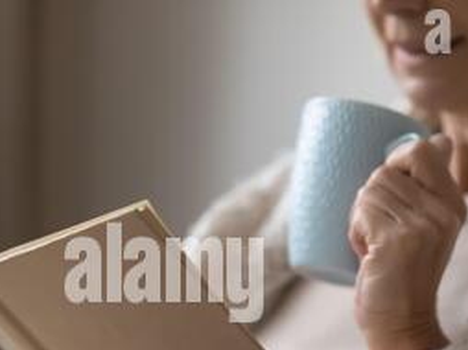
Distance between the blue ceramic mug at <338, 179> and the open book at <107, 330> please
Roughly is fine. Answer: Approximately 192 millimetres.
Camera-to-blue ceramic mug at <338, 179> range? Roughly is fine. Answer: Approximately 1015 millimetres.
